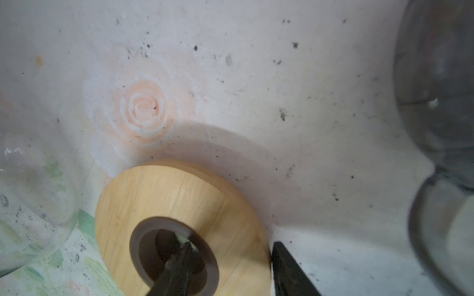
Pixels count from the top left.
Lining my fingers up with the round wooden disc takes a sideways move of 3 centimetres to the left.
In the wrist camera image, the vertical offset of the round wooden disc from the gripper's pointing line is 4 centimetres up.
